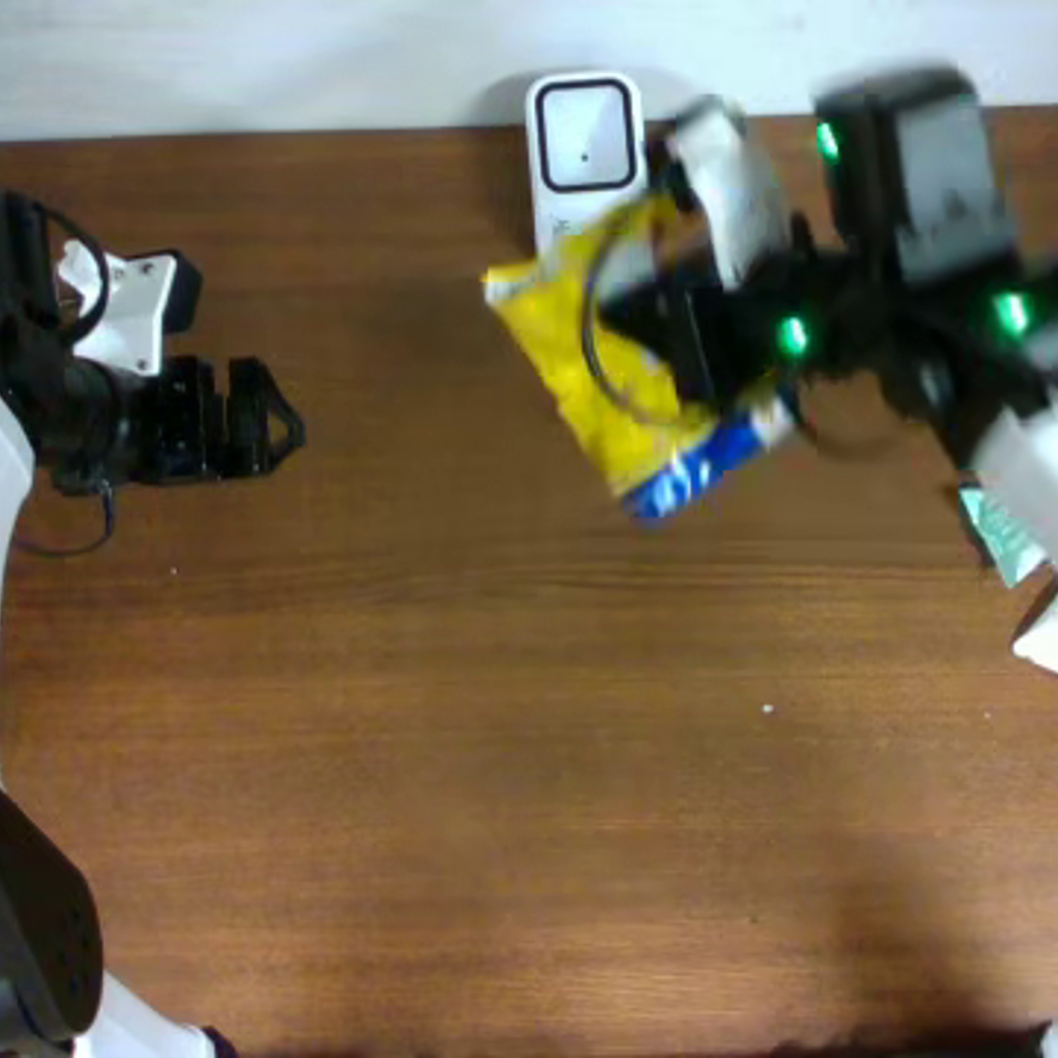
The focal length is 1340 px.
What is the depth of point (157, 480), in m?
0.722
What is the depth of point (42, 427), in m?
0.591
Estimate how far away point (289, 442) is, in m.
0.780
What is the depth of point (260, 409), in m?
0.727
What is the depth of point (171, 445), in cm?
71.8
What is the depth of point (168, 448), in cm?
71.8
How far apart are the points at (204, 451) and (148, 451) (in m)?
0.030
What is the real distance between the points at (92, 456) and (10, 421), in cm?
13.1
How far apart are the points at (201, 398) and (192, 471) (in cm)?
3.9
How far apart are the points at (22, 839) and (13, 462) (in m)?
0.169
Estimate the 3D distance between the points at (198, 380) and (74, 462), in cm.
7.8
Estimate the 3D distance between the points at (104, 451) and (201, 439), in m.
0.051
